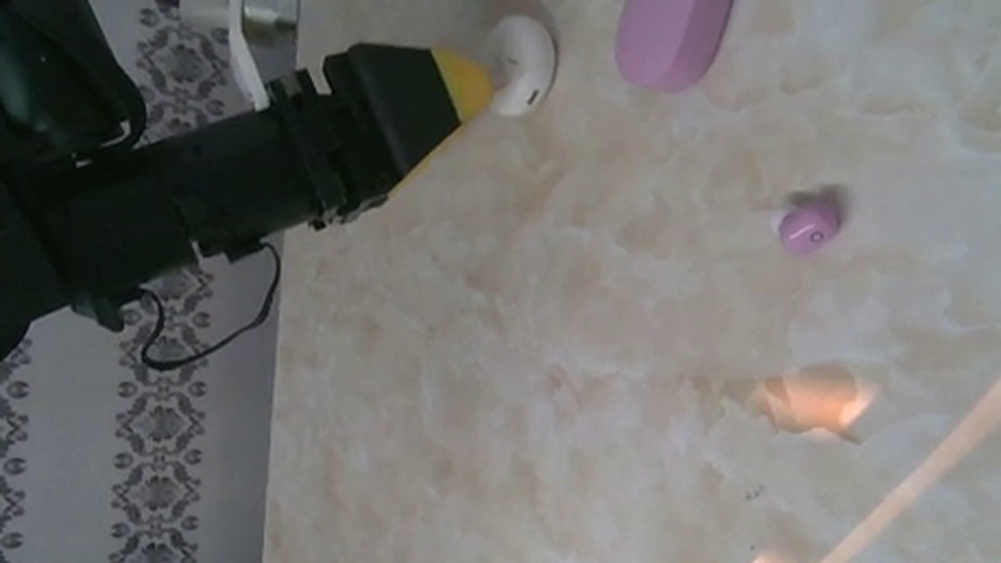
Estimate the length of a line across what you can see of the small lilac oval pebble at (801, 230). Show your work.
Actual size ≈ 2.2 cm
Edge pixels: (781, 240), (838, 212)
Size in pixels = √((838 − 781)² + (240 − 212)²) = 64 px
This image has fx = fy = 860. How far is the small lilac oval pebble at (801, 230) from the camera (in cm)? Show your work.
Depth = focal length × actual size ÷ size in pixels = 860 × 2.2 ÷ 64 = 29.6 cm
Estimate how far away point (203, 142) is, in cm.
36.8
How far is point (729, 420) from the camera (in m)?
0.342
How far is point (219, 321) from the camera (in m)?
0.743
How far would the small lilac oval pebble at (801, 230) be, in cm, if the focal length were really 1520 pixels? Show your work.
Depth = focal length × actual size ÷ size in pixels = 1520 × 2.2 ÷ 64 = 52.3 cm
